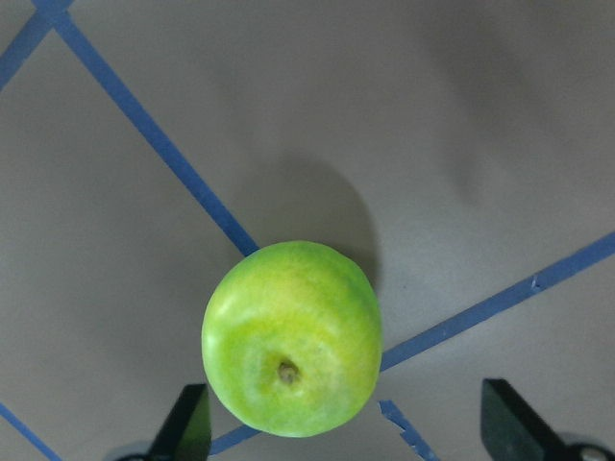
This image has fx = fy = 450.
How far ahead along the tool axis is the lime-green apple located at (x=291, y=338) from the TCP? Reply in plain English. About 0.9 centimeters.
